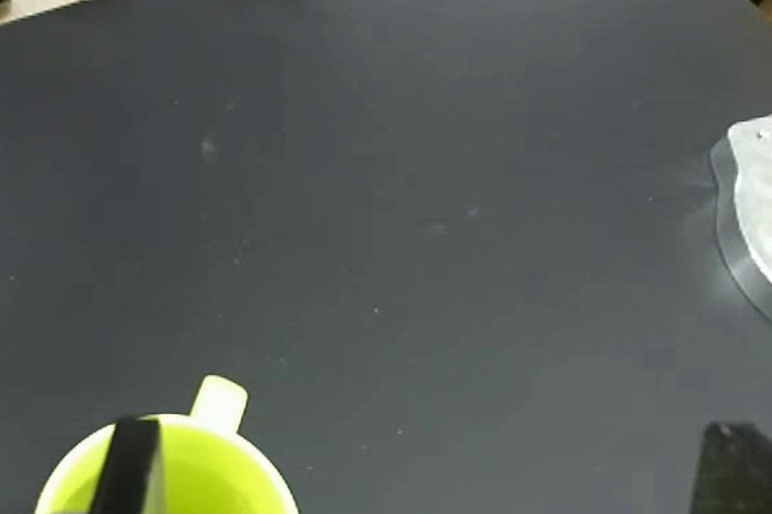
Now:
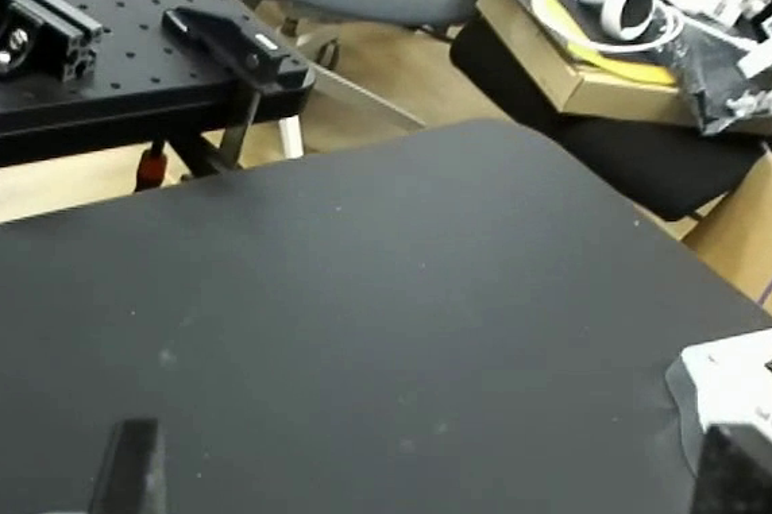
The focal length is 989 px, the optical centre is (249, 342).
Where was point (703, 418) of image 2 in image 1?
[739, 200]
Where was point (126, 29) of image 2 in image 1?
out of view
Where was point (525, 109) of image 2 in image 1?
out of view
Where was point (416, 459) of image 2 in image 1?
[445, 243]
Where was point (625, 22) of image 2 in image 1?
out of view
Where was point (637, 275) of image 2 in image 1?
[699, 44]
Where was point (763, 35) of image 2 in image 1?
out of view
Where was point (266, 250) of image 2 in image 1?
[310, 30]
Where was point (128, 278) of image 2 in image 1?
[172, 66]
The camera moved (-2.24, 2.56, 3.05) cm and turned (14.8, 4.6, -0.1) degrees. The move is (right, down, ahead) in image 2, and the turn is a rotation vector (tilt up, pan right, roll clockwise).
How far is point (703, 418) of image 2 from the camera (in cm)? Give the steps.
Same point in image 1: (739, 200)
Lens distortion: small
Corrected for the turn = (739, 200) rotated by (-14.8, -4.6, 0.1) degrees = (642, 458)
Shift in x = 642 - 703 = -61 px
Pixels from centre = 642 - 249 = 393 px
Depth = (focal length * move right - pixels from centre * move ahead) / shift = (989 * (-2.24) - 393 * 3.05) / (-61) = (-2215.36 - 1198.65) / (-61) = -3414.01 / (-61) = 56.0 cm
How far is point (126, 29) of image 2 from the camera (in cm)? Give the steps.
Same point in image 1: out of view, so can't triangulate
Depth: about 66.0 cm
